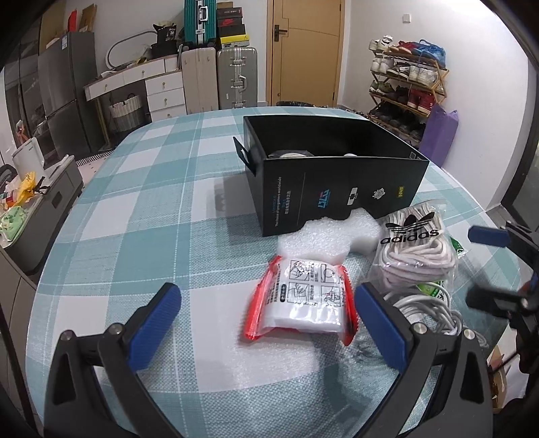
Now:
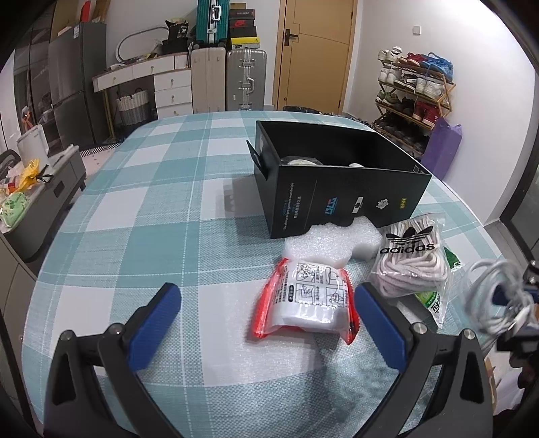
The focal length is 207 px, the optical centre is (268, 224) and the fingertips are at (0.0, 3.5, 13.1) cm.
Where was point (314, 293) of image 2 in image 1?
[308, 292]
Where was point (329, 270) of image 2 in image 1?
[325, 267]
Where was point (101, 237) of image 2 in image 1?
[95, 245]
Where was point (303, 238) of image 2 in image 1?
[297, 235]
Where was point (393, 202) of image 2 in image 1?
[391, 191]
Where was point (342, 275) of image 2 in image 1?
[339, 272]
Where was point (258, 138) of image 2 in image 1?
[246, 134]
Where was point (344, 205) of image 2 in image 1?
[338, 197]
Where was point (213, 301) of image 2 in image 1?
[206, 303]
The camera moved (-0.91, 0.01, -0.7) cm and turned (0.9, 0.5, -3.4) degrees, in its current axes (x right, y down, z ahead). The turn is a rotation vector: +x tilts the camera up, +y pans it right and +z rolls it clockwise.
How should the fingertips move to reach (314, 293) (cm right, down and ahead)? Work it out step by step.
In image 1: (308, 292)
Lens distortion: too large to triangulate
Estimated depth ≈ 12.3 cm
Right of the camera ≈ 2.9 cm
Down from the camera ≈ 4.3 cm
Offset = (right, down, depth) − fingertips = (2.9, 4.3, 12.3) − (0.0, 3.5, 13.1) = (2.9, 0.8, -0.8) cm
Between the fingers? maybe
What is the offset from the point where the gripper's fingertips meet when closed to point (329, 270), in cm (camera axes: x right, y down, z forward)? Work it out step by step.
In image 1: (325, 267)
Lens distortion: small
Without the rotation = (325, 267) rotated by (-0.9, -0.5, 3.4) degrees = (321, 274)
Shift in x = 321 − 329 = -8 px, too small to triangulate
Estimated depth ≈ 13.9 cm
Right of the camera ≈ 4.3 cm
Down from the camera ≈ 3.3 cm
Offset = (right, down, depth) − fingertips = (4.3, 3.3, 13.9) − (0.0, 3.5, 13.1) = (4.3, -0.2, 0.8) cm
Between the fingers? maybe
